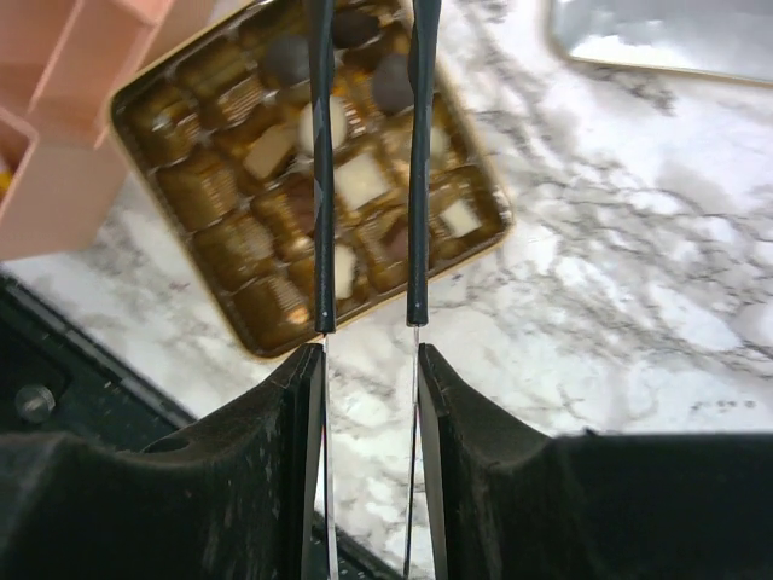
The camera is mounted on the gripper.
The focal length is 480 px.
can u tell if the gold tray @ (189,120) is left or right of gripper
Answer in JSON.
=> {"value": "left"}
remaining TCP advance to the gold tray @ (189,120) in centimeters? Answer in JSON.
=> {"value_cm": 20.2}
